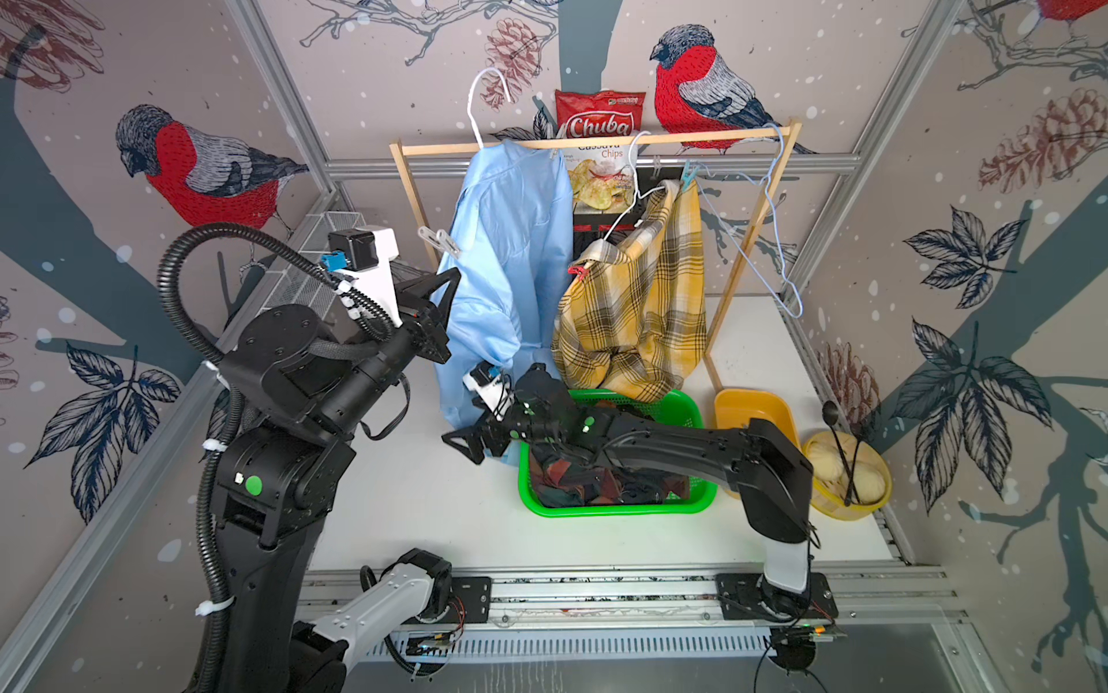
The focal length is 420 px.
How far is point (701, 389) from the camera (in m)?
1.028
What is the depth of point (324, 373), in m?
0.327
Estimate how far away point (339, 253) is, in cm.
35.6
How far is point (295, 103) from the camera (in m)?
0.826
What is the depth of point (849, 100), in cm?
87.7
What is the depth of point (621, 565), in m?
0.803
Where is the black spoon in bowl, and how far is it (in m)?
(830, 415), 0.899 m
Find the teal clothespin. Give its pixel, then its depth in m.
(688, 178), 0.793 m
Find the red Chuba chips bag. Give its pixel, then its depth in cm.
(601, 114), 85.6 cm
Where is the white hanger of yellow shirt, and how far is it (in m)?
(614, 227), 0.703 m
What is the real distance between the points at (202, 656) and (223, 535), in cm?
10.2
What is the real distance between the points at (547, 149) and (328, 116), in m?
0.559
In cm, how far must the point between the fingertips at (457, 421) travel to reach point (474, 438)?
10.2
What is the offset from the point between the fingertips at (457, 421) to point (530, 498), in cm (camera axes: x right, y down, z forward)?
12.1, 15.5, 5.8
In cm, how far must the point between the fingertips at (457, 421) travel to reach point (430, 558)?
21.8
